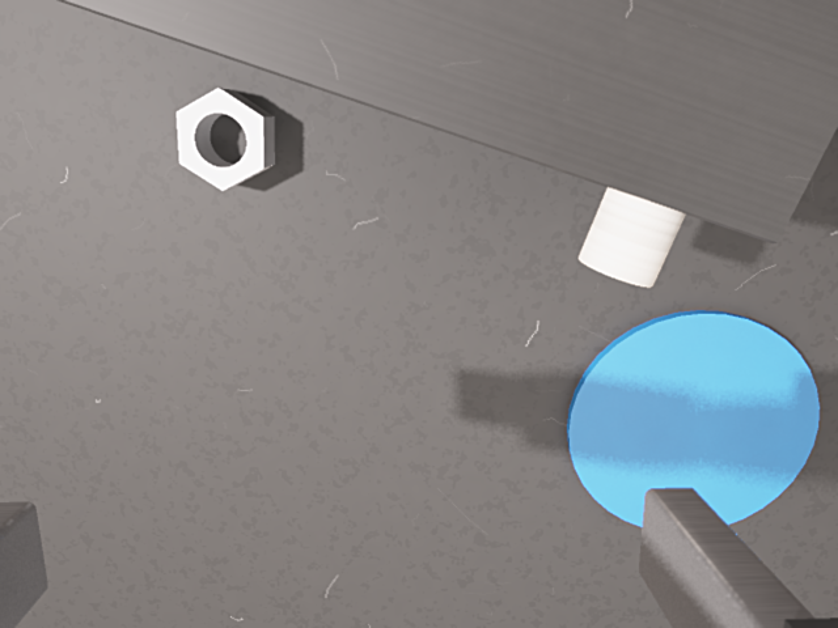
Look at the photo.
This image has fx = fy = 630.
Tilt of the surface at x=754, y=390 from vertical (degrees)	90 deg
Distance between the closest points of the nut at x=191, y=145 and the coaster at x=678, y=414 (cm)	13 centimetres
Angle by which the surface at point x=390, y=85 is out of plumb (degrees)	90 deg
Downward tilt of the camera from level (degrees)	72 deg
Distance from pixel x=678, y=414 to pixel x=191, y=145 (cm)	18 centimetres
